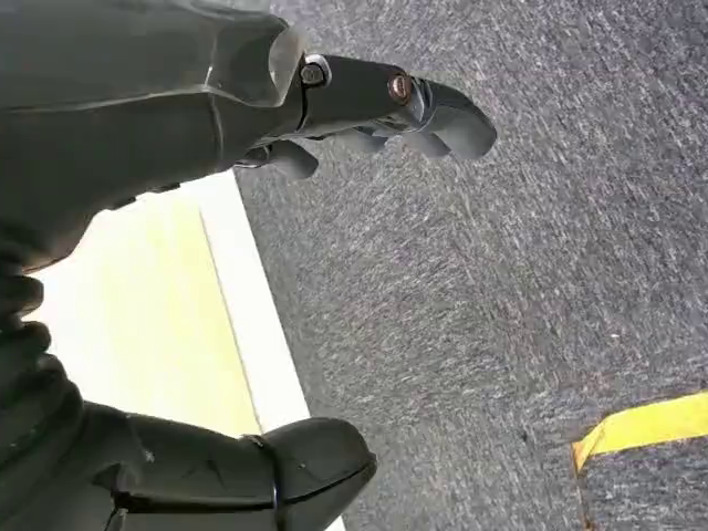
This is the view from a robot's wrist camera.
**Question:** Range to the point at 694,324?
a. 599 millimetres b. 385 millimetres
**Answer:** b

**Question:** Depth estimate for the point at 590,331, please.
a. 725 millimetres b. 453 millimetres
**Answer:** b

**Question:** please estimate depth for the point at 481,396
a. 374 millimetres b. 846 millimetres c. 563 millimetres
**Answer:** c

**Question:** At what distance from the camera does the point at 617,141 appear?
a. 1408 millimetres b. 227 millimetres c. 417 millimetres d. 766 millimetres
**Answer:** c

**Question:** Distance of the point at 626,446 relative to the point at 617,141?
a. 155 millimetres b. 287 millimetres c. 83 millimetres
**Answer:** b

**Question:** What's the distance from my viewpoint to the point at 670,388?
a. 402 millimetres b. 714 millimetres
**Answer:** a

**Question:** How far is the point at 636,100 from me, looking through this camera?
a. 269 millimetres b. 181 millimetres c. 121 millimetres d. 401 millimetres
**Answer:** d

**Question:** Distance between the point at 481,396 and the point at 694,324 please
a. 385 millimetres b. 247 millimetres c. 159 millimetres
**Answer:** b

